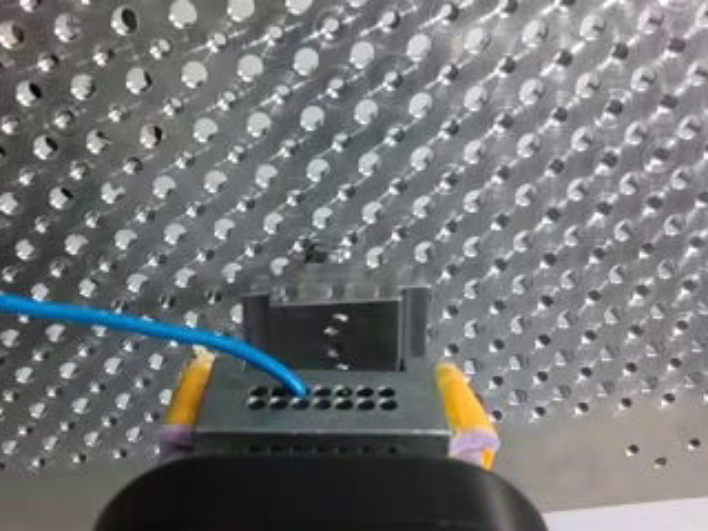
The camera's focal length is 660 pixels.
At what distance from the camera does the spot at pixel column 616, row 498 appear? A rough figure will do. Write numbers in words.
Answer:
Thirty-four centimetres.
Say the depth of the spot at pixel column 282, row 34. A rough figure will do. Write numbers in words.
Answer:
Twenty-three centimetres.
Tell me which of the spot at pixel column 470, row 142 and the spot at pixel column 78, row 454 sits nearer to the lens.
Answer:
The spot at pixel column 470, row 142.
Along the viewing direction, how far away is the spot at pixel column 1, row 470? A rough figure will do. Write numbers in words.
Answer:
Thirty-one centimetres.
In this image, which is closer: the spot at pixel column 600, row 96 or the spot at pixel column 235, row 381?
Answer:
The spot at pixel column 235, row 381.
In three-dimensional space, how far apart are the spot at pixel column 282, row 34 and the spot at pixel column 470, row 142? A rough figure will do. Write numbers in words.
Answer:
Eight centimetres.
